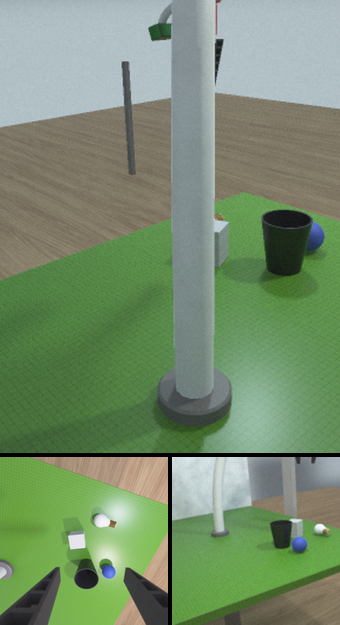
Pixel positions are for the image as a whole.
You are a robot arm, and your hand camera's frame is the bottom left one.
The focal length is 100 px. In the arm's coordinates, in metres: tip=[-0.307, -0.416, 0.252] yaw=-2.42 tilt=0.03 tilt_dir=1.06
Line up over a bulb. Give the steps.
Bulb: at (104, 521)
Where the gripper would land: (87, 526)
Gap right in the image ≈ 0.054 m
Gap up in the image ≈ 0.024 m
Image right, in the arm's axes = (cos(yaw), sin(yaw)) = (cos(-2.42), sin(-2.42)) = (-0.751, -0.661)
Image up, in the arm's axes = (-sin(yaw), cos(yaw)) = (0.661, -0.751)
Move = gap right * image right + gap up * image up = 0.054 * (-0.751, -0.661) + 0.024 * (0.661, -0.751) = (-0.025, -0.054) m
Target = tip + move = (-0.307, -0.416) + (-0.025, -0.054) = (-0.332, -0.470) m
Length of the move = sqrt((-0.025)^2 + (-0.054)^2) = 0.060 m
Lined up to begin with (within 0.02 m)? 0.060 >= 0.02, so no
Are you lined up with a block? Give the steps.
Block: at (76, 539)
Where the gripper would land: (87, 526)
Gap right in the image ≈ -0.037 m
Gap up in the image ≈ -0.034 m
Image right, in the arm's axes = (cos(yaw), sin(yaw)) = (cos(-2.42), sin(-2.42)) = (-0.751, -0.661)
Image up, in the arm's axes = (-sin(yaw), cos(yaw)) = (0.661, -0.751)
Move = gap right * image right + gap up * image up = -0.037 * (-0.751, -0.661) + (-0.034) * (0.661, -0.751) = (0.005, 0.050) m
Target = tip + move = (-0.307, -0.416) + (0.005, 0.050) = (-0.302, -0.366) m
Length of the move = sqrt(0.005^2 + 0.050^2) = 0.050 m
Lined up (within 0.02 m)? 0.050 >= 0.02, so no
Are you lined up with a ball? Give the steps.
Ball: at (108, 571)
Where the gripper would land: (87, 526)
Gap right in the image ≈ 0.086 m
Gap up in the image ≈ -0.170 m
Image right, in the arm's axes = (cos(yaw), sin(yaw)) = (cos(-2.42), sin(-2.42)) = (-0.751, -0.661)
Image up, in the arm's axes = (-sin(yaw), cos(yaw)) = (0.661, -0.751)
Move = gap right * image right + gap up * image up = 0.086 * (-0.751, -0.661) + (-0.170) * (0.661, -0.751) = (-0.177, 0.071) m
Target = tip + move = (-0.307, -0.416) + (-0.177, 0.071) = (-0.484, -0.345) m
Length of the move = sqrt((-0.177)^2 + 0.071^2) = 0.191 m
Lined up (within 0.02 m)? 0.191 >= 0.02, so no
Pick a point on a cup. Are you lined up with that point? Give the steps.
Cup: at (86, 575)
Where the gripper would land: (87, 526)
Gap right in the image ≈ -0.002 m
Gap up in the image ≈ -0.203 m
Image right, in the arm's axes = (cos(yaw), sin(yaw)) = (cos(-2.42), sin(-2.42)) = (-0.751, -0.661)
Image up, in the arm's axes = (-sin(yaw), cos(yaw)) = (0.661, -0.751)
Move = gap right * image right + gap up * image up = -0.002 * (-0.751, -0.661) + (-0.203) * (0.661, -0.751) = (-0.133, 0.154) m
Target = tip + move = (-0.307, -0.416) + (-0.133, 0.154) = (-0.440, -0.262) m
Length of the move = sqrt((-0.133)^2 + 0.154^2) = 0.203 m
Lined up (within 0.02 m)? 0.203 >= 0.02, so no
